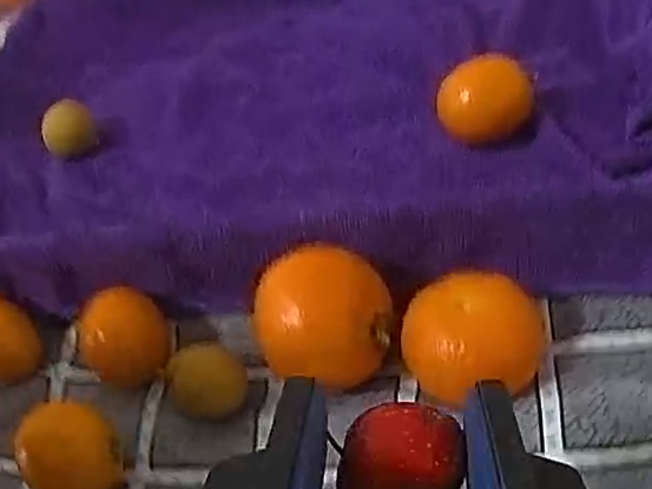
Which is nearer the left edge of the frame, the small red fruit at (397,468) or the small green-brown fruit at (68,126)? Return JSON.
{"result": "the small green-brown fruit"}
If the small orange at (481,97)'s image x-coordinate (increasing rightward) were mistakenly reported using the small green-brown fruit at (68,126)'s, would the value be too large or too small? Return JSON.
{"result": "too small"}
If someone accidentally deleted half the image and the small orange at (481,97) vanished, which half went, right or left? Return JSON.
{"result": "right"}
